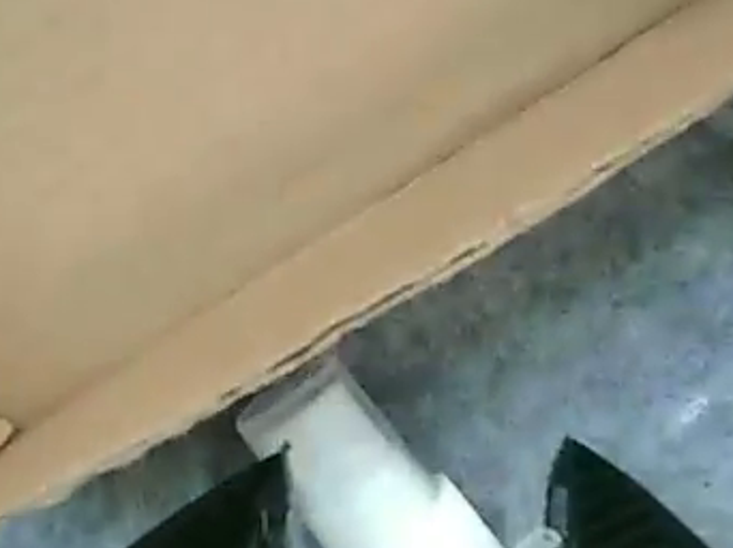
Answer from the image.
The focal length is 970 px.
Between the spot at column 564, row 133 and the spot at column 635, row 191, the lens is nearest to the spot at column 564, row 133.
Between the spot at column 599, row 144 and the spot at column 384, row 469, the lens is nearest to the spot at column 599, row 144.
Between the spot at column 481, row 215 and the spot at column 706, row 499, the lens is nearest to the spot at column 481, row 215.
